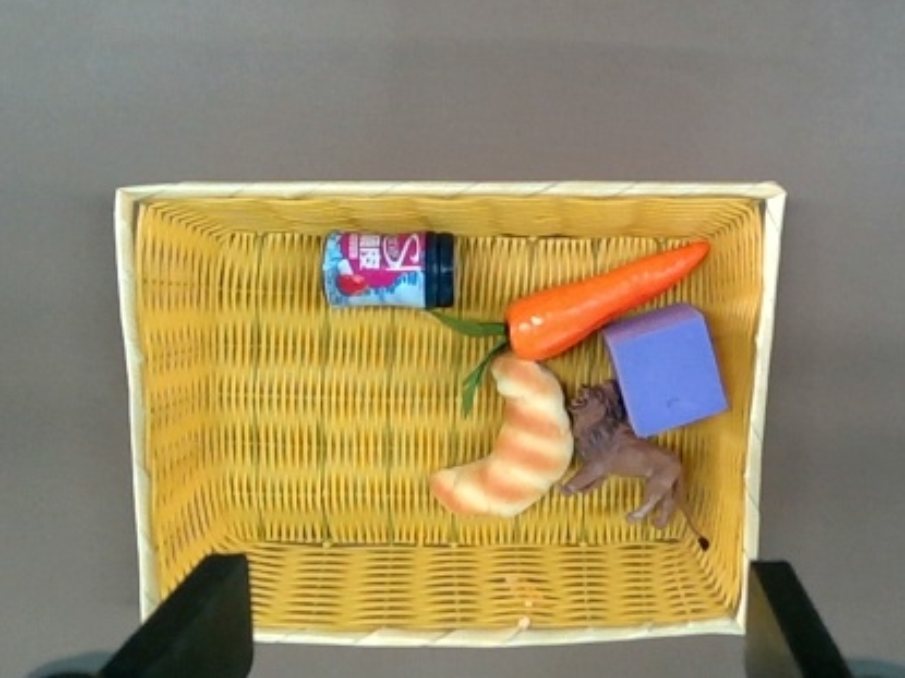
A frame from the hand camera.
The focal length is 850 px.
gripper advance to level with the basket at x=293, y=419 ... 40cm
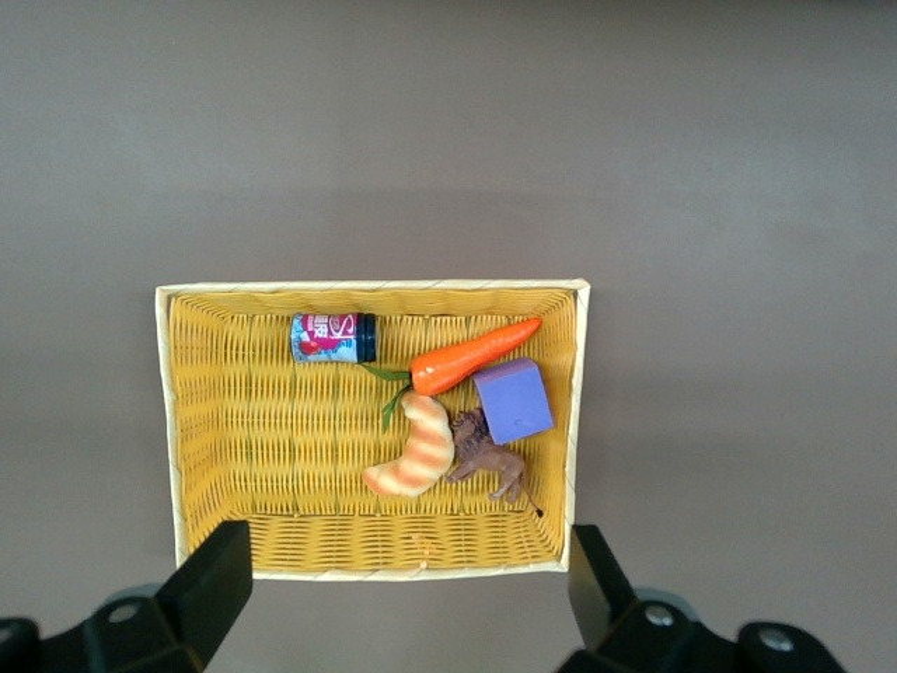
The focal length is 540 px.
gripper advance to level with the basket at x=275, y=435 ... 40cm
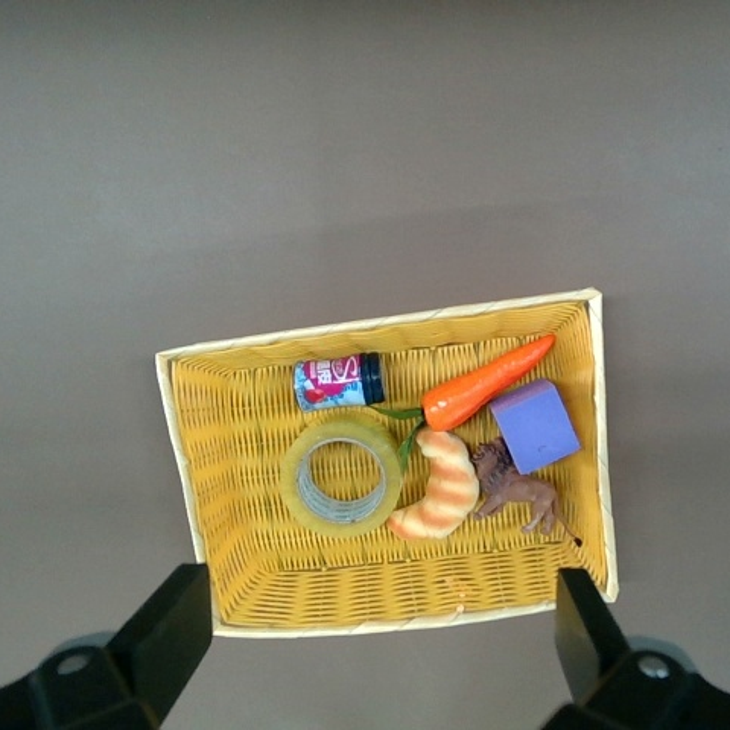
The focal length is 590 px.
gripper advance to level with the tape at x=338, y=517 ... 38cm
